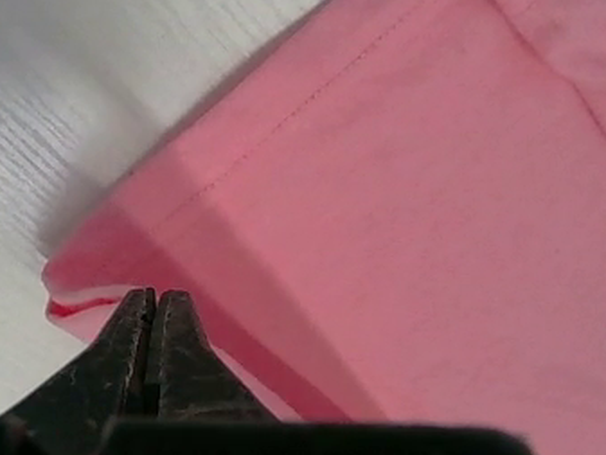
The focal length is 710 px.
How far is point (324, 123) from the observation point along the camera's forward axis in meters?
0.204

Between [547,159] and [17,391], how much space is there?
189mm

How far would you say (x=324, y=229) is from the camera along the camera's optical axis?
226 mm

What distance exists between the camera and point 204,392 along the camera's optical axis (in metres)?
0.089

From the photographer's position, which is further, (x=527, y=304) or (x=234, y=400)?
(x=527, y=304)

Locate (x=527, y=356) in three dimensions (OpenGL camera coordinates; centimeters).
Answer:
(8.7, -5.1, -29.6)

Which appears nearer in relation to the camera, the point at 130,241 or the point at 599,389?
the point at 130,241

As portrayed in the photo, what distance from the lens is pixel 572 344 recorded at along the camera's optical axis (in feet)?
0.989

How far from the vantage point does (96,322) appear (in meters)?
0.213

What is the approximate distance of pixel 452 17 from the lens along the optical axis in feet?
0.658

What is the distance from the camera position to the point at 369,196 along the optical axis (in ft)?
0.739

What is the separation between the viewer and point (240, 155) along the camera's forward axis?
0.652ft

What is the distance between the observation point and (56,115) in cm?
17.7

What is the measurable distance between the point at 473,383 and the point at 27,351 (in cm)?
17.6

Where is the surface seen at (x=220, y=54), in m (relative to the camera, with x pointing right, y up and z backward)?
(-0.022, 0.045, -0.184)

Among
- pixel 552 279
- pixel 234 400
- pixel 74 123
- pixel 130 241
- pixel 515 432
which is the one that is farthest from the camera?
pixel 515 432

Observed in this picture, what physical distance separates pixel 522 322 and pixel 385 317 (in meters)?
0.060

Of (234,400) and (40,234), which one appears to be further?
(40,234)

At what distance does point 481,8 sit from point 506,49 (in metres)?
0.017

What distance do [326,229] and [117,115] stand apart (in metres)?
0.077

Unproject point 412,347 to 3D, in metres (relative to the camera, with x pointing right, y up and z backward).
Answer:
(0.040, -0.045, -0.272)

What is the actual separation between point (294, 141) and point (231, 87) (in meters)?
0.025

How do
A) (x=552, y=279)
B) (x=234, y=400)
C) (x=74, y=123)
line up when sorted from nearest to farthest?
(x=234, y=400)
(x=74, y=123)
(x=552, y=279)
